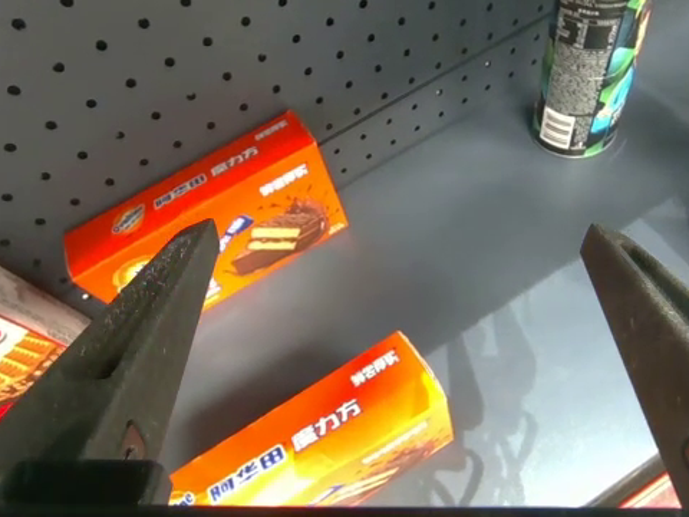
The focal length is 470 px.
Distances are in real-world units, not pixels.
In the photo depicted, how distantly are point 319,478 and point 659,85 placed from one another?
41.9 cm

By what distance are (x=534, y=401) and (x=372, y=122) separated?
0.24m

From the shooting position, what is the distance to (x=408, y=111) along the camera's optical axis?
384 millimetres

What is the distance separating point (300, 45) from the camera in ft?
0.99

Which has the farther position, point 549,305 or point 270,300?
point 270,300

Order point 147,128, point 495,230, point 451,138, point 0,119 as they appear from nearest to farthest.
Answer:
point 0,119 → point 147,128 → point 495,230 → point 451,138

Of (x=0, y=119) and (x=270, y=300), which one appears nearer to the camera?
(x=0, y=119)

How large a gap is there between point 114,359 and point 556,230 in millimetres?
330

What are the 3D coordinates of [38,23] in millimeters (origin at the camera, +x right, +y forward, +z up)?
(-146, 230, 112)

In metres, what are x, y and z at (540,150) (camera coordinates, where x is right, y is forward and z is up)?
(0.162, 0.383, 0.089)

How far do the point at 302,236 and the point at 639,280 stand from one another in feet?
0.96

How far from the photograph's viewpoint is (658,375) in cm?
8.5

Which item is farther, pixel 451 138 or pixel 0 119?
pixel 451 138

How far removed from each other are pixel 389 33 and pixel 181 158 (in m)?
0.17

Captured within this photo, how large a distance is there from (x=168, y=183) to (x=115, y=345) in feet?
0.85

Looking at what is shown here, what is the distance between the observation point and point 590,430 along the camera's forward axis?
0.27 m

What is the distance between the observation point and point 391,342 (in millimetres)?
219

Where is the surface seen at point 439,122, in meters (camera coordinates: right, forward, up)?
(0.084, 0.410, 0.118)

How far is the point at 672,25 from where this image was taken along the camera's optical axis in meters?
0.43

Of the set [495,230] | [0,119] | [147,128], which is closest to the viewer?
[0,119]

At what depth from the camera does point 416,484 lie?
0.898 feet

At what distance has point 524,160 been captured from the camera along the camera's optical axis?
0.38 meters

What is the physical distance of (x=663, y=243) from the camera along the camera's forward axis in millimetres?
318
